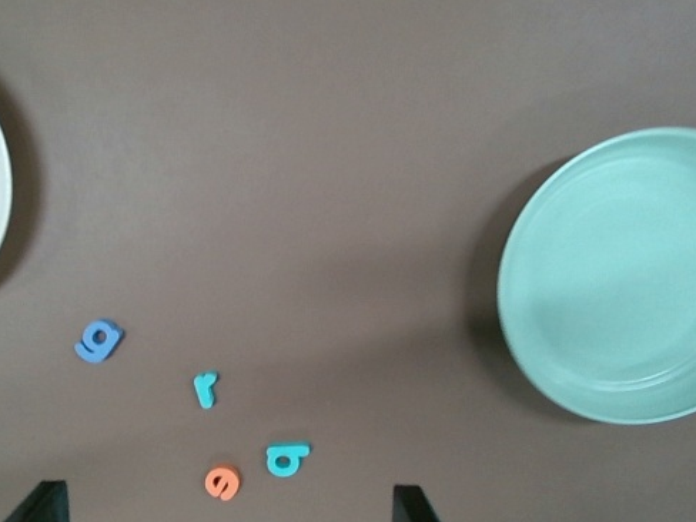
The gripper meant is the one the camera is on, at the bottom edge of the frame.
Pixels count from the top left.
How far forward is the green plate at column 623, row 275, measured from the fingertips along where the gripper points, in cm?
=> About 22.2 cm
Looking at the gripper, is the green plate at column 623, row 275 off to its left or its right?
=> Right
